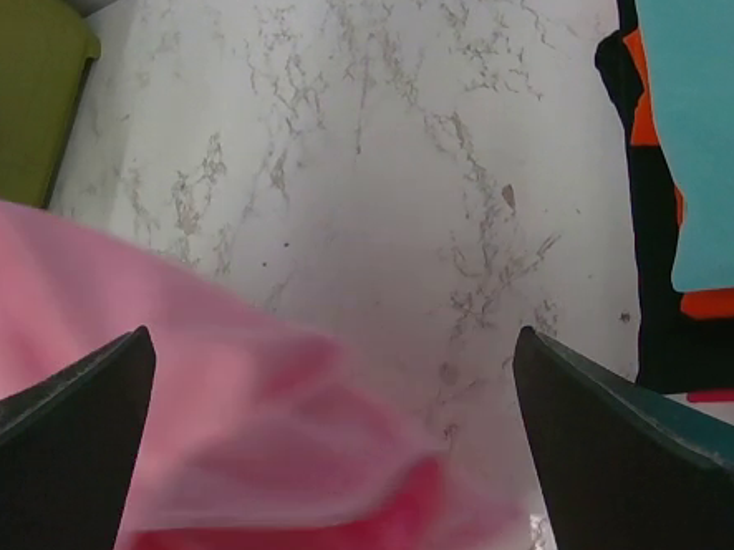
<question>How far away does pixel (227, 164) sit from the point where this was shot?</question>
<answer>roughly 522mm</answer>
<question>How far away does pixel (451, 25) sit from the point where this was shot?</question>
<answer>roughly 431mm</answer>
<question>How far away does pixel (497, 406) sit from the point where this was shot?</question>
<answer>roughly 340mm</answer>
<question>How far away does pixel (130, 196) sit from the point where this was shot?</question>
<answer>roughly 589mm</answer>
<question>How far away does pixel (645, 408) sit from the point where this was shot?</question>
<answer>roughly 99mm</answer>
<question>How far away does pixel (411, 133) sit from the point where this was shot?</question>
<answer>roughly 424mm</answer>
